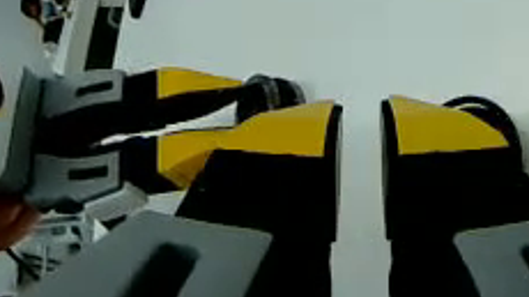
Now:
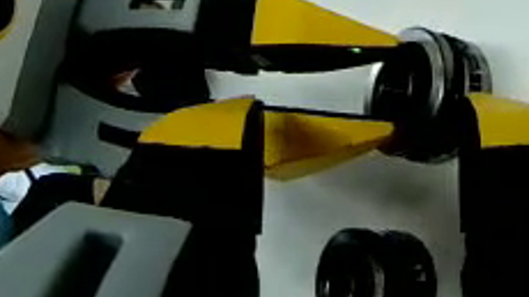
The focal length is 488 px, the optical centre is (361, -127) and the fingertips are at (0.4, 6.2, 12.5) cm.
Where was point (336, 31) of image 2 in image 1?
[212, 84]
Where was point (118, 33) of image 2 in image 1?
[69, 115]
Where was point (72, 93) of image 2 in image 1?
[44, 157]
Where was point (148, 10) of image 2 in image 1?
[89, 95]
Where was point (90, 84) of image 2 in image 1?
[62, 145]
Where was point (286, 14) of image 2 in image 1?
[176, 80]
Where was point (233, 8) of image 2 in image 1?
[144, 83]
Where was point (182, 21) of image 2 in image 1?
[114, 96]
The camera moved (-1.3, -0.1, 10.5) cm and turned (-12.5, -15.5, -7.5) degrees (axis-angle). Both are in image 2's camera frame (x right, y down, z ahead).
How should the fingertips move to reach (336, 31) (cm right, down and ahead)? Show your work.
Same point in image 1: (212, 84)
Lens distortion: too large to triangulate
Depth by eye ≈ 14.5 cm
Right of the camera ≈ -0.8 cm
Down from the camera ≈ 4.9 cm
Offset = (right, down, depth) − fingertips = (-0.8, 4.9, 14.5) − (0.4, 6.2, 12.5) = (-1.2, -1.3, 2.0) cm
Between the fingers? no
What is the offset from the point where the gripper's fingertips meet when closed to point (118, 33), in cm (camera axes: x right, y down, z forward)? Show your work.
Same point in image 1: (69, 115)
Lens distortion: too large to triangulate
Depth by eye ≈ 15.3 cm
Right of the camera ≈ -8.7 cm
Down from the camera ≈ 5.7 cm
Offset = (right, down, depth) − fingertips = (-8.7, 5.7, 15.3) − (0.4, 6.2, 12.5) = (-9.1, -0.5, 2.8) cm
Between the fingers? no
